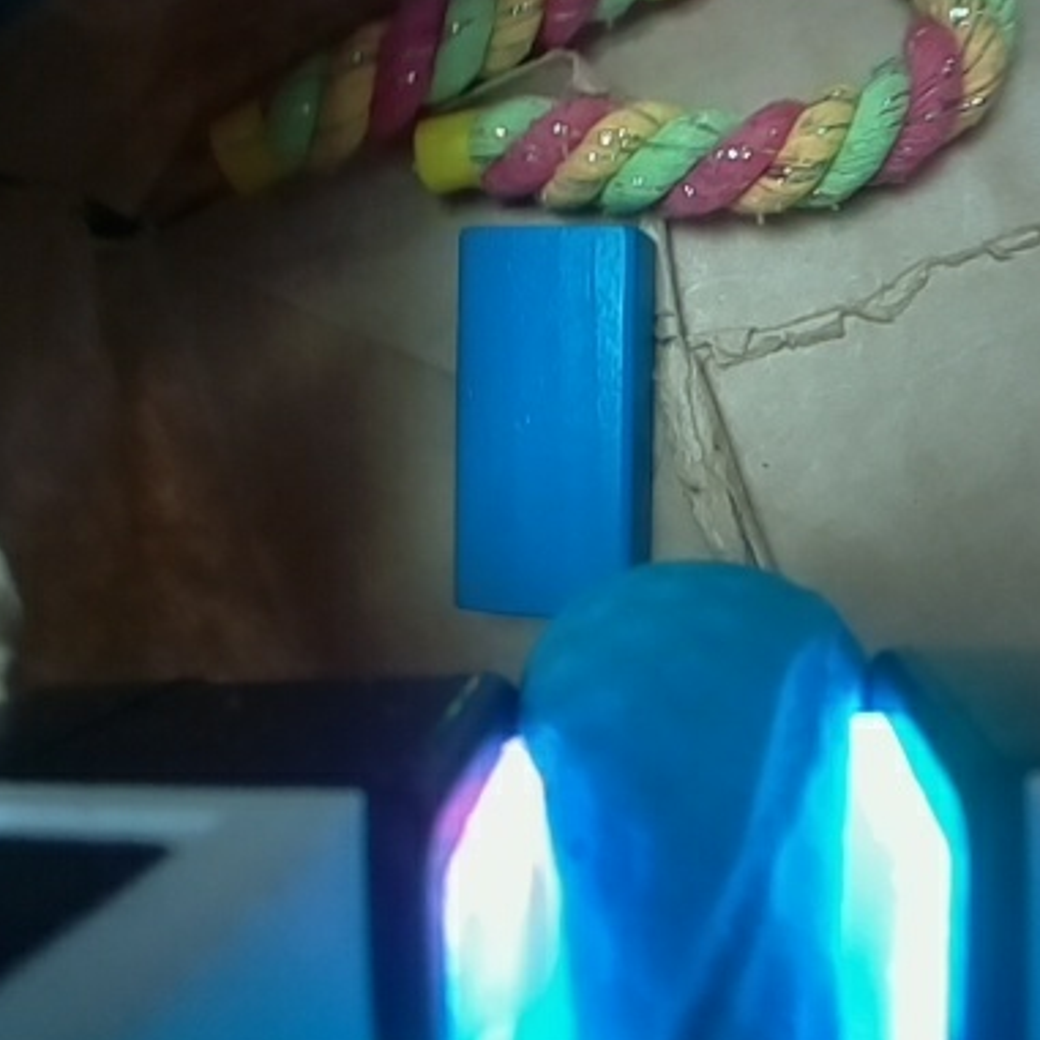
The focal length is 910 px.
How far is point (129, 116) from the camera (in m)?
0.13
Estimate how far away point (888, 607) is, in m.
0.15
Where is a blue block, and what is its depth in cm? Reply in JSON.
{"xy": [558, 416], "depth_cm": 14.2}
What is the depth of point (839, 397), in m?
0.15
